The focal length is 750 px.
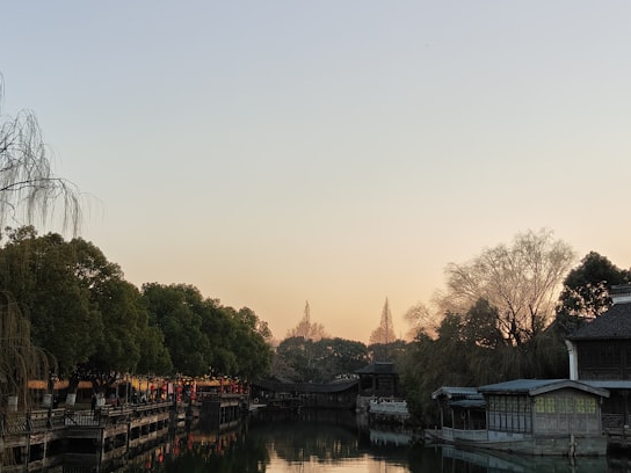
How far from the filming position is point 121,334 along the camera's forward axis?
39782mm

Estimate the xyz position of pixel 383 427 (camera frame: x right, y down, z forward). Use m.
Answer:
(5.65, 15.92, 62.03)

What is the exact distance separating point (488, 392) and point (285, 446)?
46.8ft

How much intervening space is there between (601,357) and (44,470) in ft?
85.6

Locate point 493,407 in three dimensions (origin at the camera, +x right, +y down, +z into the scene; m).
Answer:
(9.10, 8.76, 38.21)

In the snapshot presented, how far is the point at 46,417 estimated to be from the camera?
2959 cm

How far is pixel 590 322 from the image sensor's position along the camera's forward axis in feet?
128

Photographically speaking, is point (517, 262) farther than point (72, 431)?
Yes

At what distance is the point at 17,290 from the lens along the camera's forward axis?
2979 centimetres

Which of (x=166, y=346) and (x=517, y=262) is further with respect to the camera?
(x=166, y=346)

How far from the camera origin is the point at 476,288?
5071 cm

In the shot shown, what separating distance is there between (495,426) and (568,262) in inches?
669

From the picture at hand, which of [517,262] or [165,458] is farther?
[517,262]

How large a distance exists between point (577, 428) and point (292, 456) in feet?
48.7

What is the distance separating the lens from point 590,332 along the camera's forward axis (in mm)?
37482

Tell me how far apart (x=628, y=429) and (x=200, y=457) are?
69.6 feet

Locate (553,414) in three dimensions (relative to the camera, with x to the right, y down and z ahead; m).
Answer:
(11.11, 8.32, 34.89)

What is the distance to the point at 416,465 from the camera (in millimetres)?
35376

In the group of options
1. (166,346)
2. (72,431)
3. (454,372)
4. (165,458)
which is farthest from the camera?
(166,346)

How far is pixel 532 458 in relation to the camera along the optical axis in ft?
114

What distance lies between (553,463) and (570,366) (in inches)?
302

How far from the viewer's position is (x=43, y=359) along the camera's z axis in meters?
12.8

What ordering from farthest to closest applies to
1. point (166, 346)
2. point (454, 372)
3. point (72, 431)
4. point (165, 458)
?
1. point (166, 346)
2. point (454, 372)
3. point (165, 458)
4. point (72, 431)
